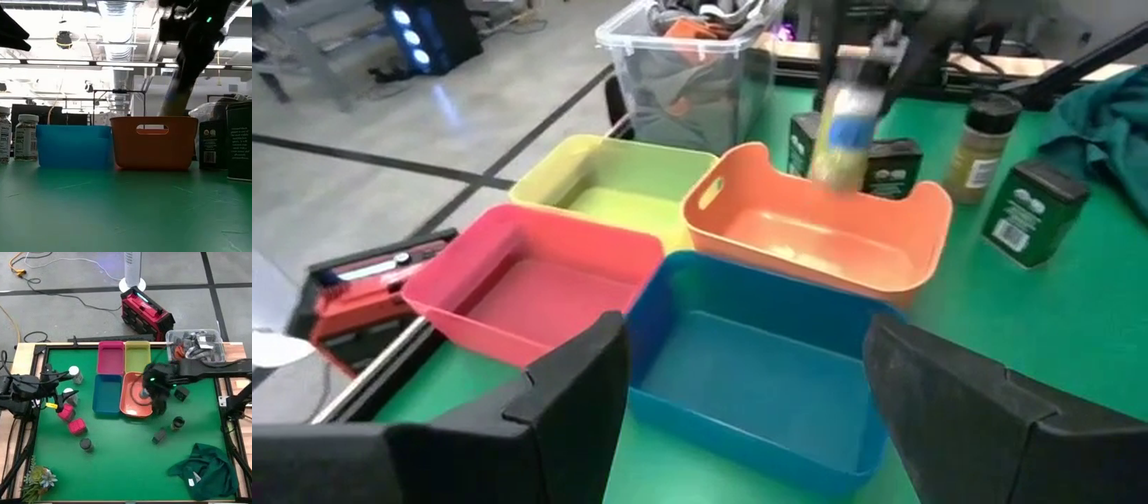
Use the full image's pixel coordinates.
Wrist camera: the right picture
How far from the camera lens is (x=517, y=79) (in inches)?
120.00

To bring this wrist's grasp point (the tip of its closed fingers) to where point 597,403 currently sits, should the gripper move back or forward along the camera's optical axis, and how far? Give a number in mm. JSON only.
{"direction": "back", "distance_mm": 29}

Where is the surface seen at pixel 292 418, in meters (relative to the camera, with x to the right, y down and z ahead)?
(-1.232, 0.490, 1.348)

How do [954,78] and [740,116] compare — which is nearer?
[740,116]

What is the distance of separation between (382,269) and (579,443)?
1.368 m

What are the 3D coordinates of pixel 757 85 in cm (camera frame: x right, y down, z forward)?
(7.2, -22.9, 60.5)

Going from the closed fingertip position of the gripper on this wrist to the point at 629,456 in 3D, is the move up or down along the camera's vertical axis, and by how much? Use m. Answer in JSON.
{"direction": "down", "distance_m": 0.125}

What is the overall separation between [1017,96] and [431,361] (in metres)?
0.780

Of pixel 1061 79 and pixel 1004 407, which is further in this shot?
pixel 1061 79

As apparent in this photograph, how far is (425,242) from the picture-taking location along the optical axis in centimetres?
116.9

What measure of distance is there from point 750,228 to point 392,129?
295.9cm

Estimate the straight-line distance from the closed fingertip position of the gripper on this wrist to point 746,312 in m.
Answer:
0.275

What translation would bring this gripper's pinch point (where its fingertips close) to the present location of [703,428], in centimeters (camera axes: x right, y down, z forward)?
(-1.0, 9.0, 17.4)

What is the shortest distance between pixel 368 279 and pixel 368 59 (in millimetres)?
2932

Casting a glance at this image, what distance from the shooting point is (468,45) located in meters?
3.357

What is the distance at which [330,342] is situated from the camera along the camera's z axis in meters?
1.141

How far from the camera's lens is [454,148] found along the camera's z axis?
242.8cm

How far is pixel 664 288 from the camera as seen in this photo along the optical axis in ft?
1.208

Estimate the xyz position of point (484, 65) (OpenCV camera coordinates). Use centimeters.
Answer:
(-159.8, -139.4, 328.7)

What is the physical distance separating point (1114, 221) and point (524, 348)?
1.885 ft

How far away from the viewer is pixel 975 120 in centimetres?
43.7

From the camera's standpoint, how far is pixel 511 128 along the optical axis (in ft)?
8.312

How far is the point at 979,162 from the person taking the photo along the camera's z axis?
0.457 metres

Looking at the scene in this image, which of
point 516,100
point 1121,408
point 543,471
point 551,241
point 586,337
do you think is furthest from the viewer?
point 516,100

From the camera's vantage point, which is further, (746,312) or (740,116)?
(740,116)

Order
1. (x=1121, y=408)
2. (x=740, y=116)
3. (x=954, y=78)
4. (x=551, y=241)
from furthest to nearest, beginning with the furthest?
1. (x=954, y=78)
2. (x=740, y=116)
3. (x=551, y=241)
4. (x=1121, y=408)

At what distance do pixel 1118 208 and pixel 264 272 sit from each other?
6.488 ft
